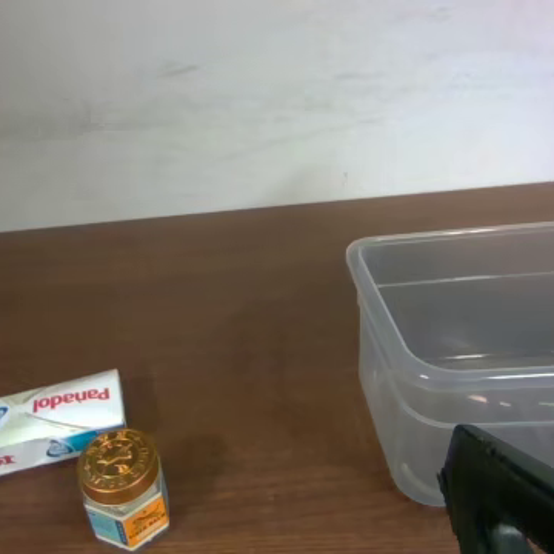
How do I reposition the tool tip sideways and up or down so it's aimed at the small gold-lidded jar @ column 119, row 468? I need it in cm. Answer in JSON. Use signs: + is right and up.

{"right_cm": -4.2, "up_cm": -11.5}

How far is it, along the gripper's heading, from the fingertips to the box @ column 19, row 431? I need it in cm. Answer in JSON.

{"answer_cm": 15.4}

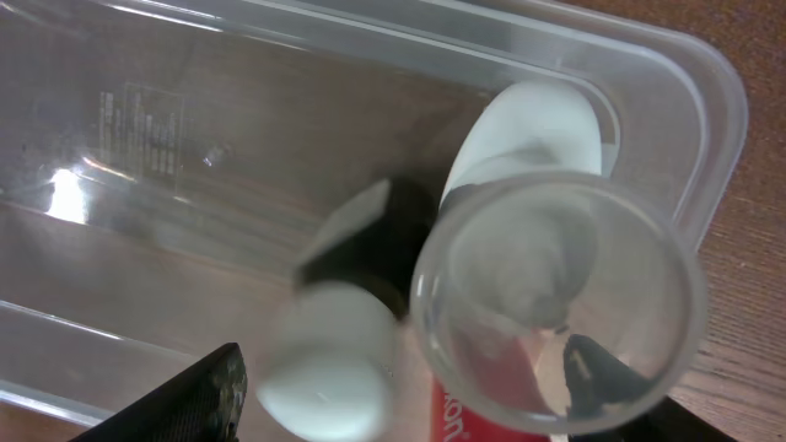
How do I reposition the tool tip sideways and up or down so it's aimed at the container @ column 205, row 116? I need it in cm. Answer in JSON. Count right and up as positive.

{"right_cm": -8.9, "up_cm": 3.7}

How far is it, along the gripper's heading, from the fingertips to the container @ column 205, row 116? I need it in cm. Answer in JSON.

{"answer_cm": 12.2}

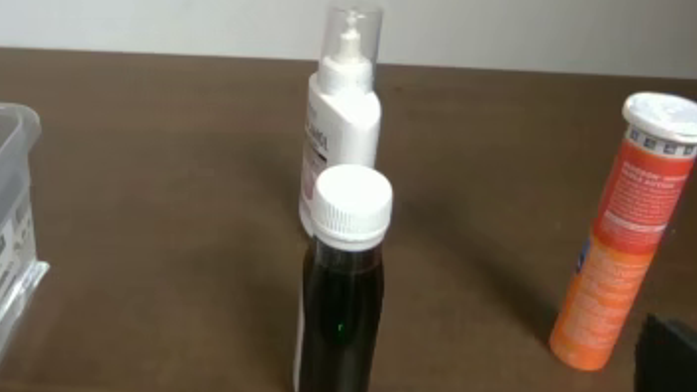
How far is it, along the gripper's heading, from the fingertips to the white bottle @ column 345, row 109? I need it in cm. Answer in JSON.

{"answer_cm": 23.9}

